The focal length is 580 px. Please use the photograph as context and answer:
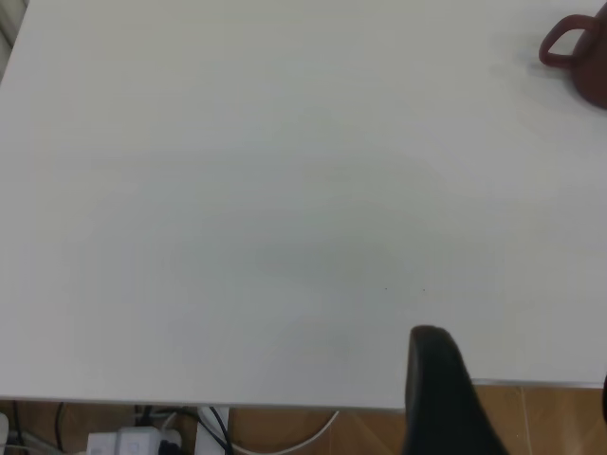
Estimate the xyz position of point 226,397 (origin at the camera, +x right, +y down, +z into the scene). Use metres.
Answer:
(-0.064, 0.125, 0.445)

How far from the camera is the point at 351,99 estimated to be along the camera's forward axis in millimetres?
565

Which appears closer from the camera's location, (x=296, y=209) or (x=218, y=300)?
(x=218, y=300)

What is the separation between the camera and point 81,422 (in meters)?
1.383

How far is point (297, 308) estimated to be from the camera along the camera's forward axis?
1.555ft

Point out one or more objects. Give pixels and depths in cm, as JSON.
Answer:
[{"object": "power strip", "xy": [124, 441], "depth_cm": 126.0}]

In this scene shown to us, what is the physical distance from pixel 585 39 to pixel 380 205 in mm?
249

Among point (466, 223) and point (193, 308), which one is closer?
point (193, 308)

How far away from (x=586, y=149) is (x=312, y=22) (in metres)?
0.297

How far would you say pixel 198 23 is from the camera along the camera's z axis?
60.4 cm

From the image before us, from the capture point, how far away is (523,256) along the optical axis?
49.5cm

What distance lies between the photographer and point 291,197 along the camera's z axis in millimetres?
518

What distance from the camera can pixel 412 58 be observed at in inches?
23.09

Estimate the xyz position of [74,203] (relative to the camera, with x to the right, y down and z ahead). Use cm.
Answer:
(-20.7, -2.7, 51.4)

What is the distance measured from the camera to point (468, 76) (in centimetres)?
57.8

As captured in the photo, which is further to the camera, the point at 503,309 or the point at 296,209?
the point at 296,209

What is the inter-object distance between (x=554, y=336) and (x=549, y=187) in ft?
0.455

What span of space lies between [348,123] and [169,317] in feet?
0.797
